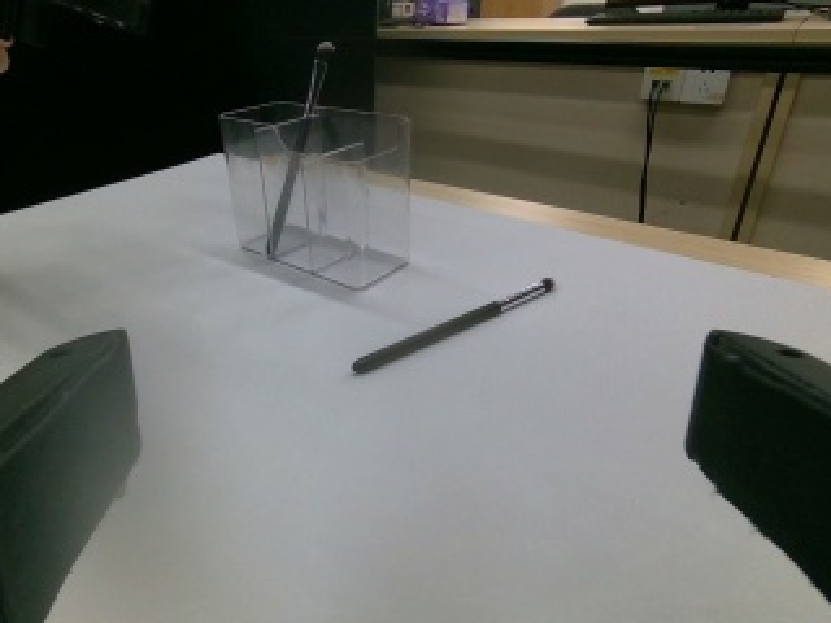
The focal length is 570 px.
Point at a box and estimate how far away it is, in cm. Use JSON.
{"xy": [320, 164], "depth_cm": 33.9}
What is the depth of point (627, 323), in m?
0.32
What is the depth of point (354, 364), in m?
0.29
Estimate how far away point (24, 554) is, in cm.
5.9
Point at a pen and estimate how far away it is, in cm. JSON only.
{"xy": [538, 289], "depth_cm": 35.2}
